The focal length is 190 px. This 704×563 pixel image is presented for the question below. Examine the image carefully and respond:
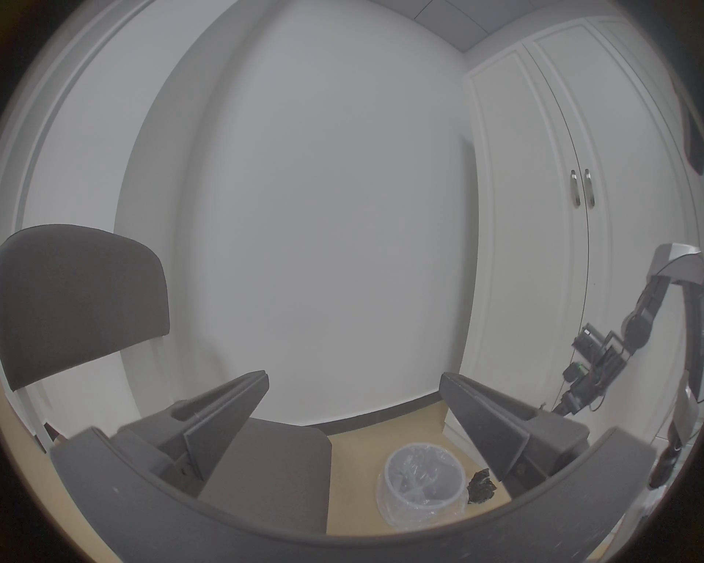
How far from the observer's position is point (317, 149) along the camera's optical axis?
0.598m

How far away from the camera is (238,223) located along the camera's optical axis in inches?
21.03

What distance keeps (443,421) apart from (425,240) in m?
0.940

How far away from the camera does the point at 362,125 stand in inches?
25.52

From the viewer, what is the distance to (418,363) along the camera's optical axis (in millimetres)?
869

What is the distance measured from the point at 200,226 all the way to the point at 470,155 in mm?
1403

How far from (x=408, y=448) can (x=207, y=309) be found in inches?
30.25

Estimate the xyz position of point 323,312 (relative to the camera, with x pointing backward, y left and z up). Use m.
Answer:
(-0.668, 0.104, -0.108)

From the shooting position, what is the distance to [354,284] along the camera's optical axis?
2.305 ft

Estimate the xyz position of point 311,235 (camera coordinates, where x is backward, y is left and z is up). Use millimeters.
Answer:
(-626, 140, 159)

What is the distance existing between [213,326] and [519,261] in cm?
103.2

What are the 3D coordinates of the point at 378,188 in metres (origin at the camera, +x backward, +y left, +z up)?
(-0.702, -0.105, 0.368)

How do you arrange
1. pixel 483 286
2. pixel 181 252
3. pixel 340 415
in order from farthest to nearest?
pixel 340 415
pixel 483 286
pixel 181 252

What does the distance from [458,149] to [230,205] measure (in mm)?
1181

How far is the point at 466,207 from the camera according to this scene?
904 mm

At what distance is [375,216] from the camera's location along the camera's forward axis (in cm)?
70.7

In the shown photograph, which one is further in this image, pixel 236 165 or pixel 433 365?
pixel 433 365

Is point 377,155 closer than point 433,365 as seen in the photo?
Yes

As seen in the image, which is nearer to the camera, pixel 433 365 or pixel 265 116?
pixel 265 116

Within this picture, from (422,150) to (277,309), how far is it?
37.41 inches

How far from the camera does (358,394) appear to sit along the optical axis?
75.7 cm

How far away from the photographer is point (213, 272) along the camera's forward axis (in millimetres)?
520

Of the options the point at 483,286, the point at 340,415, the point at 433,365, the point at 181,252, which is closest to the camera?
the point at 181,252
